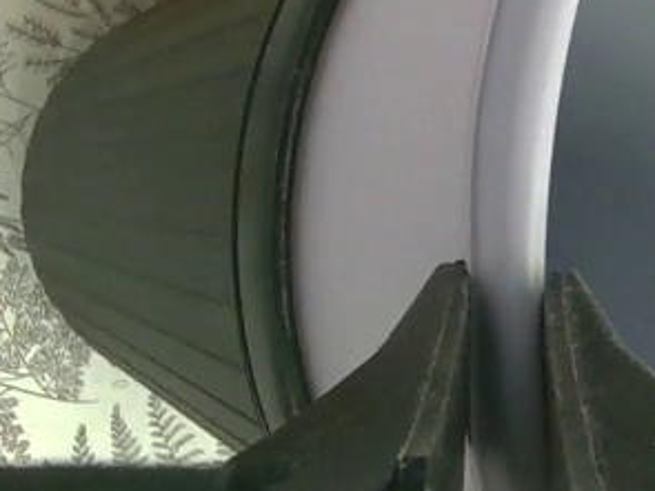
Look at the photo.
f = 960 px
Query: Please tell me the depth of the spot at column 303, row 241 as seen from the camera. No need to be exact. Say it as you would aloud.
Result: Twenty-one centimetres
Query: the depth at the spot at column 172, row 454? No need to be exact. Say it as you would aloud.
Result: Fifty-one centimetres
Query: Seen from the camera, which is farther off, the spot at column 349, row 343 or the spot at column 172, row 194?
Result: The spot at column 172, row 194
